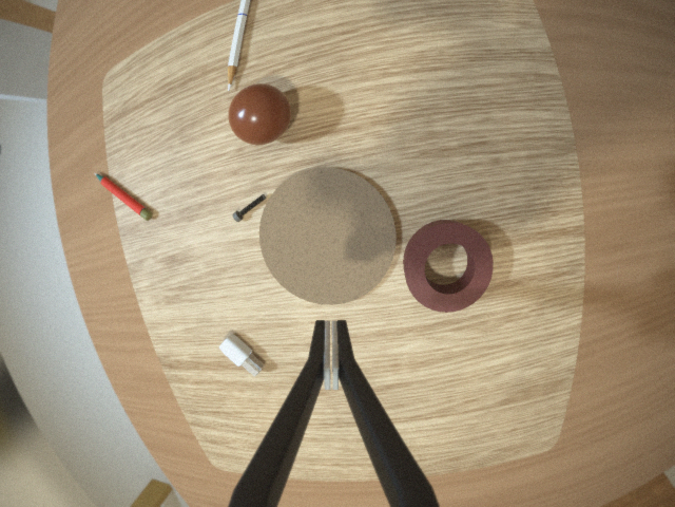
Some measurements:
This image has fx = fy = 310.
camera to the ball at (259, 114) distance pls
I need it in cm. Digits only. 16.0
Does the spot at (193, 503) or the pencil at (237, 40) sit farther from the camera? spot at (193, 503)
In this picture, how far from the camera is the coaster at (327, 236) (cm)? Digits only. 20.3
Please compare the plug at (242, 355) and the spot at (560, 116) and say which is nearer to the camera. spot at (560, 116)
Guess how far the pen at (124, 198) is from the lens. I need it in cm. Digits only. 21.9
Estimate how far from the lens the bolt at (239, 214) is. I need it in cm. Digits only. 20.8
Compute the depth of the spot at (85, 90) in camera coordinates. I need it in cm. Digits only. 21.4
Which is further off, the spot at (445, 45) or the spot at (175, 119)? spot at (175, 119)
